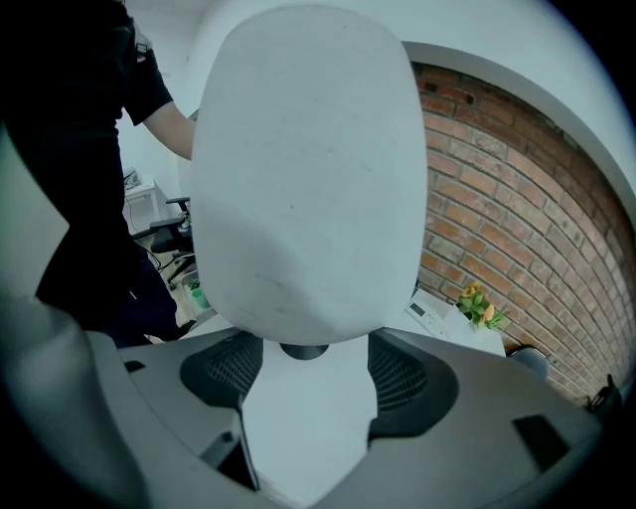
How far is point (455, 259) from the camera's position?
38.6 cm

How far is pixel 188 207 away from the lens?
46.33 inches

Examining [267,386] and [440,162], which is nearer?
[267,386]

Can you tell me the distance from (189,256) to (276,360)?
1477 millimetres

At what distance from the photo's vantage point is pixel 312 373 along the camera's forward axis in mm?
221

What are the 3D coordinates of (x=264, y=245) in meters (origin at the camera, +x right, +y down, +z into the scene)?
(-0.019, -0.003, 0.053)

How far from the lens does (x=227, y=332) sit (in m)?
0.068

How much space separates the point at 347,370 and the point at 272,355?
139 millimetres

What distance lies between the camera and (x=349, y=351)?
265mm

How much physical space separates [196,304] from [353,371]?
2.744ft

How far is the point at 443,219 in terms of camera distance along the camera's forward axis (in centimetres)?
37.6

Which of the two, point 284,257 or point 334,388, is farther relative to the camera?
point 334,388

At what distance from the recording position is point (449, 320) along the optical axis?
1.067ft

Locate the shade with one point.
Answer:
(309,170)

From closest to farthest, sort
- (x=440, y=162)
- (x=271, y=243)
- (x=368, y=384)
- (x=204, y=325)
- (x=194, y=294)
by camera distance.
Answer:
1. (x=271, y=243)
2. (x=368, y=384)
3. (x=204, y=325)
4. (x=440, y=162)
5. (x=194, y=294)

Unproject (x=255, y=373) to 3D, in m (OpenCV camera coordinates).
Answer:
(-0.037, 0.075, 0.075)

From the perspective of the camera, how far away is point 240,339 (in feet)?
0.215

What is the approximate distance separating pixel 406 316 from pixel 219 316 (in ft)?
1.510
